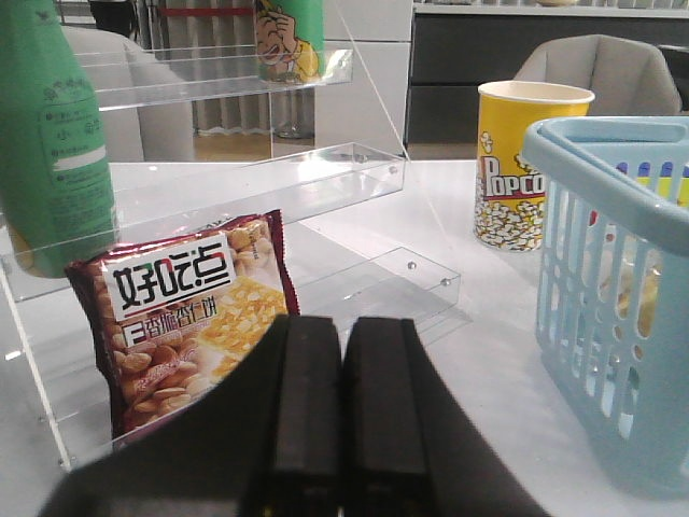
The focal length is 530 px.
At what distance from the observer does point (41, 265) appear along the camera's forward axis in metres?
0.327

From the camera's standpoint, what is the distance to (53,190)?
0.319m

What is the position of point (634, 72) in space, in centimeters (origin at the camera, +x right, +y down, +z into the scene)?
(88.6, -49.6, 163.1)

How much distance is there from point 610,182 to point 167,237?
0.273 metres

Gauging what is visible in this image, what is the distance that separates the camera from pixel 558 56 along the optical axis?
179.4cm

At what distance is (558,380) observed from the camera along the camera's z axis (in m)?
0.404

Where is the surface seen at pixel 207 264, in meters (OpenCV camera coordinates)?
(-0.091, 0.020, 0.348)

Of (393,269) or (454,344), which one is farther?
(393,269)

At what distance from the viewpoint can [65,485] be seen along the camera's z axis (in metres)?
0.060

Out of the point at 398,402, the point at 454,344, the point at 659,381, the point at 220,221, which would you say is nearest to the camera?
the point at 398,402

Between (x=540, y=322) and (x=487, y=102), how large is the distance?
25.5 cm

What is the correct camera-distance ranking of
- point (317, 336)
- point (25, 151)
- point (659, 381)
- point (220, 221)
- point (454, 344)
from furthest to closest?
point (454, 344) → point (220, 221) → point (25, 151) → point (659, 381) → point (317, 336)

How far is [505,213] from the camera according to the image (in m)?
0.601

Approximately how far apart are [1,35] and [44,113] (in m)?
0.046

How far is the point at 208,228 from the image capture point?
14.16 inches

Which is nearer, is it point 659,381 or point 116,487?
point 116,487

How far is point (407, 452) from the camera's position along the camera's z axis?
0.073 metres

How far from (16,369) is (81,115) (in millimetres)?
222

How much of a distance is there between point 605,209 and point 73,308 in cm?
45.4

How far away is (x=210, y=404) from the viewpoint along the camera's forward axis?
80mm

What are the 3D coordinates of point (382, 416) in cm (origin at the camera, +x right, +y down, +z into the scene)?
(0.6, 2.7, 8.0)

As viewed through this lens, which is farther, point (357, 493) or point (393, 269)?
point (393, 269)

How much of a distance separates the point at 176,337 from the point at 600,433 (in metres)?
0.282
